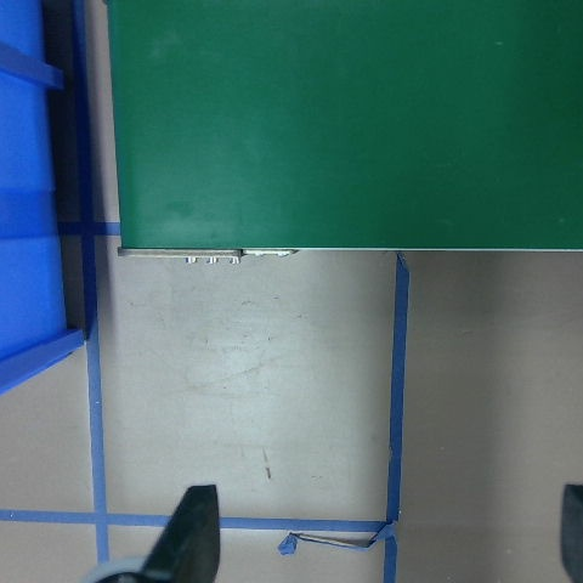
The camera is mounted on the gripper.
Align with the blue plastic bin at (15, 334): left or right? Hmm, left.
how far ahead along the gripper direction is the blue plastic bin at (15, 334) The blue plastic bin at (15, 334): 20.6 cm.
